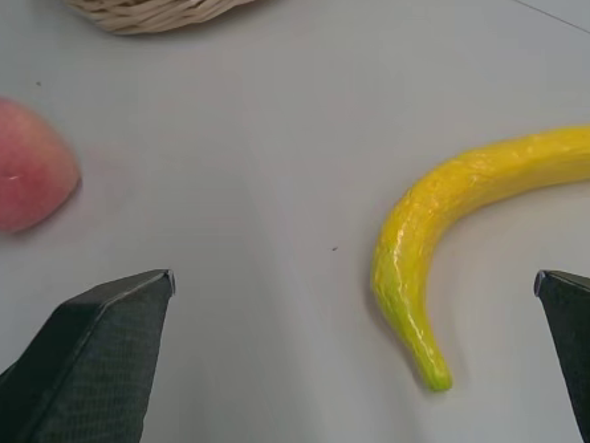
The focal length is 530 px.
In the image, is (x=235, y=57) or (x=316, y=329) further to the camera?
(x=235, y=57)

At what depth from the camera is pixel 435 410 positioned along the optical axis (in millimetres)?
191

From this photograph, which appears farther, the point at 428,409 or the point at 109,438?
the point at 428,409

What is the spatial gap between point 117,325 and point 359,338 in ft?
0.482

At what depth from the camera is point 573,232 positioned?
220mm

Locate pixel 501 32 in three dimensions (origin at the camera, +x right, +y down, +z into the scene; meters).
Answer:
(0.118, -0.108, 0.295)

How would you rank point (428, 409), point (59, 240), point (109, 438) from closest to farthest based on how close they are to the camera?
point (109, 438) < point (428, 409) < point (59, 240)

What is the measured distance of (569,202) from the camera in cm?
22.7

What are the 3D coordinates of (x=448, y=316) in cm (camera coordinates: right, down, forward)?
(6.3, 3.9, 21.0)

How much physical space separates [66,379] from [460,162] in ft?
0.606

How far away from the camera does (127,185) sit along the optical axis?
276mm

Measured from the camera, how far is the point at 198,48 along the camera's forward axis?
0.322 meters

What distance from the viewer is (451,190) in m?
0.210

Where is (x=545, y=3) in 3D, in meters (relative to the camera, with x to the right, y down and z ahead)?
(0.149, -0.129, 0.305)

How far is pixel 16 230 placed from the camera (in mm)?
258

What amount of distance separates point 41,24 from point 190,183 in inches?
7.43

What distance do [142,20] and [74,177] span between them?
11.5 cm

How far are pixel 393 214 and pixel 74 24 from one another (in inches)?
10.60

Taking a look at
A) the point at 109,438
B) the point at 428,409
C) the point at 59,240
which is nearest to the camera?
the point at 109,438

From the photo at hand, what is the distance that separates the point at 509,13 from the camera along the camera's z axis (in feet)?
0.995

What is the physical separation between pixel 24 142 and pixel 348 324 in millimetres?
170

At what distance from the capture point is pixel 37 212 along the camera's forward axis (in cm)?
25.7

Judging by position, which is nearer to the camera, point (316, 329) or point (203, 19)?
point (316, 329)
